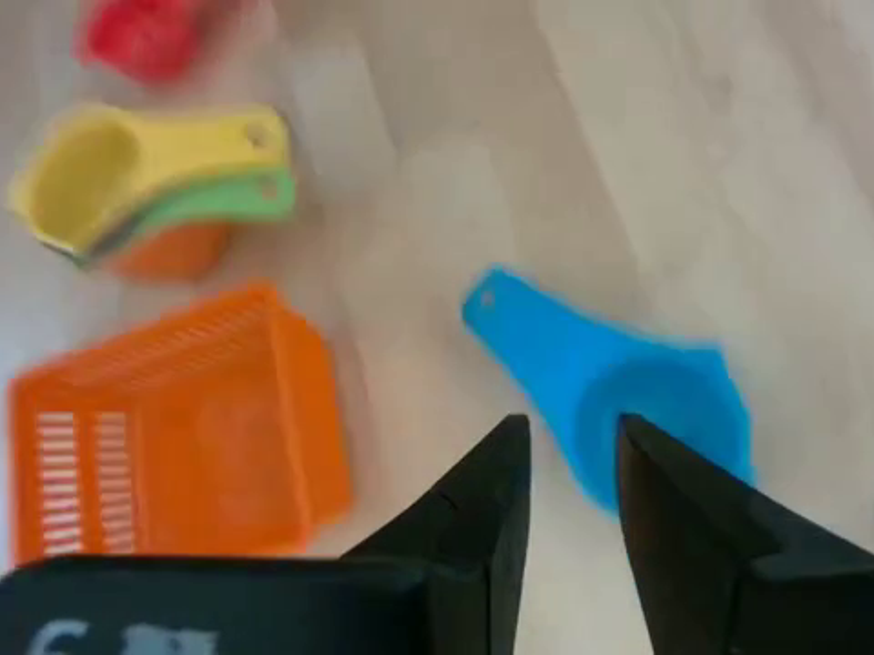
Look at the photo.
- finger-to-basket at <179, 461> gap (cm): 27.8
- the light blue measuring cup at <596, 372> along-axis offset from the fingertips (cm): 11.1
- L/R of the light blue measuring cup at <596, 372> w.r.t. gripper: right
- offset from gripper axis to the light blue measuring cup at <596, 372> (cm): right: 2.0, then down: 3.6
